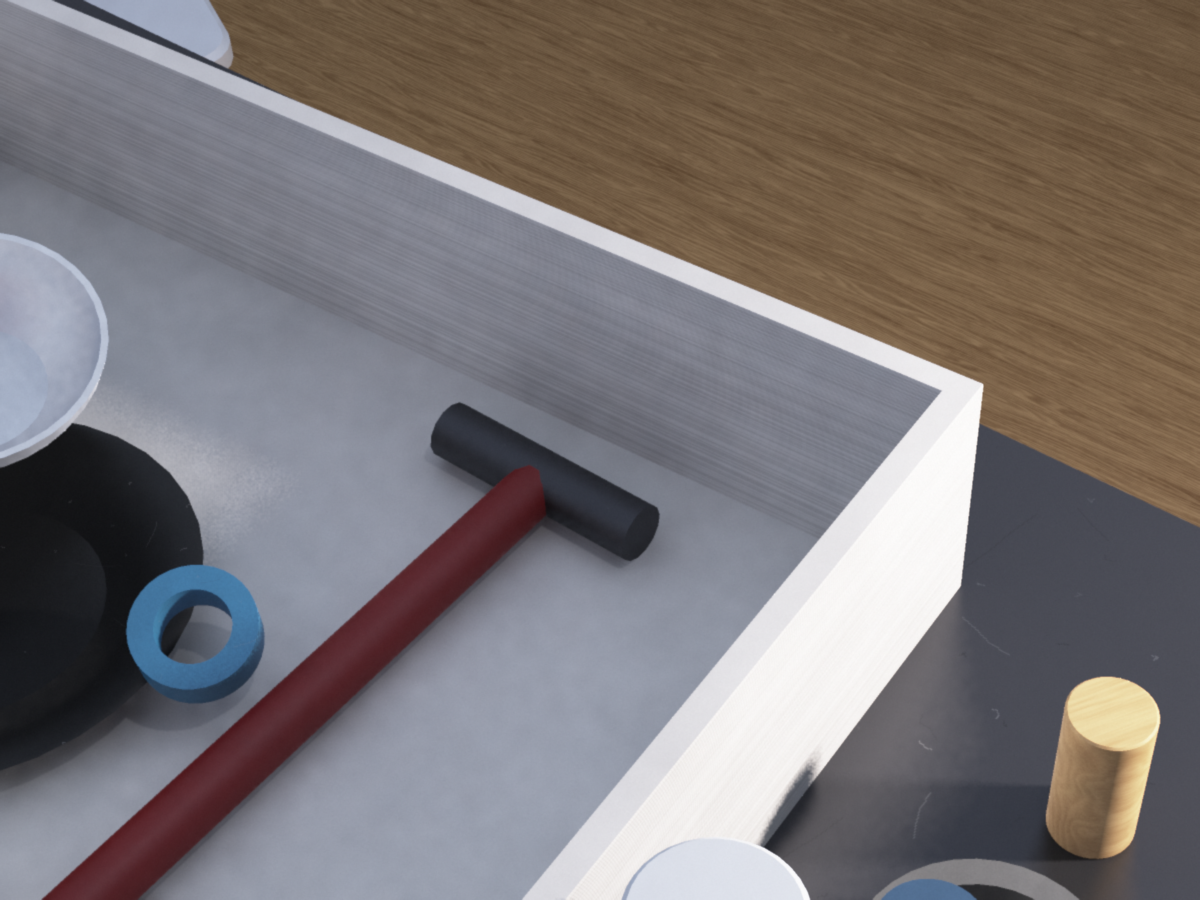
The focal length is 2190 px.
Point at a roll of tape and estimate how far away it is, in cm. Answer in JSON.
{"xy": [179, 598], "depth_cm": 89.6}
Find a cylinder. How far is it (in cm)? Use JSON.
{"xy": [1101, 766], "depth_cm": 79.9}
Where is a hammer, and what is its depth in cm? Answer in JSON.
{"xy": [369, 641], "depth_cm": 89.9}
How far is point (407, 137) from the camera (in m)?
2.704
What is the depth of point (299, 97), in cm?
277.2
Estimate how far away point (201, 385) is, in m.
1.046
